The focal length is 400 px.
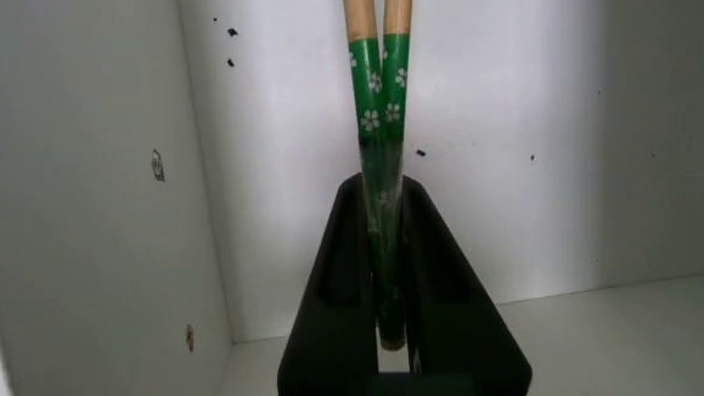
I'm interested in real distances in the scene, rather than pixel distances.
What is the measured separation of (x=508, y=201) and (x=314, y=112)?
11.0 centimetres

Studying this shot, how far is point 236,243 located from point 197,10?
0.368 feet

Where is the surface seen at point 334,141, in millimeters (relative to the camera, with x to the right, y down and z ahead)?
(-9, -28, 195)

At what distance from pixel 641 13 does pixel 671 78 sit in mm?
37

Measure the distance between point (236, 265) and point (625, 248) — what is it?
0.21 m

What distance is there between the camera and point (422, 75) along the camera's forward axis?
192 mm

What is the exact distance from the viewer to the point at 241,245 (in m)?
0.20

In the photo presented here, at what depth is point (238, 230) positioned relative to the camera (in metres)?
0.20

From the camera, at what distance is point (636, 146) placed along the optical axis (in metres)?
0.21

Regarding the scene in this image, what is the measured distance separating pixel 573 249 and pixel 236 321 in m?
0.18

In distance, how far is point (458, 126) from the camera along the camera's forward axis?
197mm

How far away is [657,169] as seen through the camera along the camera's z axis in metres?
0.21

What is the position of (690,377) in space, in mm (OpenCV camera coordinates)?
(144, 76, 167)

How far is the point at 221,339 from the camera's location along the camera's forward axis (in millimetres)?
191

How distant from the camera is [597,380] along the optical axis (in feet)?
0.55

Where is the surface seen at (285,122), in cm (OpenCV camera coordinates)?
(-3.3, -3.7, 19.3)

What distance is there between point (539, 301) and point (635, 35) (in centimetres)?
14.6

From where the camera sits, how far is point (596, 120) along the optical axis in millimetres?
202
